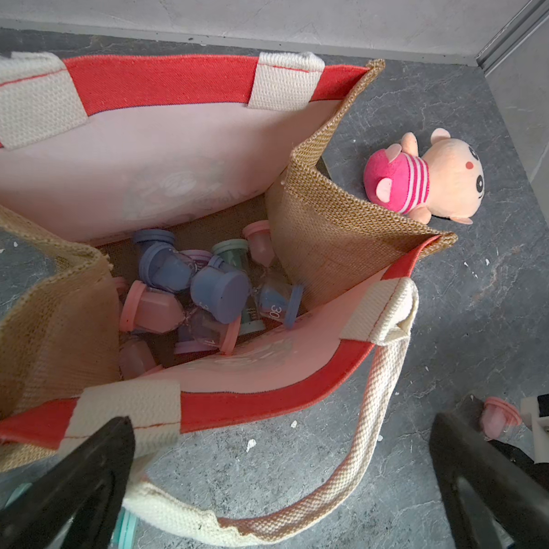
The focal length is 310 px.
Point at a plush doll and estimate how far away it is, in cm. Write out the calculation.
Pixel: (431, 185)
Endpoints: (375, 152), (482, 196)
Span in the image = sqrt((482 - 375)^2 + (196 - 152)^2) = 116 px
Real span ≈ 16.5 cm
Distance = focal length * real span / span in the image = 310 * 16.5 / 116 = 44.1 cm
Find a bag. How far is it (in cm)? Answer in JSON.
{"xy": [83, 149], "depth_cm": 16.9}
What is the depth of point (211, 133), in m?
0.206
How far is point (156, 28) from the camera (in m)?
0.433
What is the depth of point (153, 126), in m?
0.179
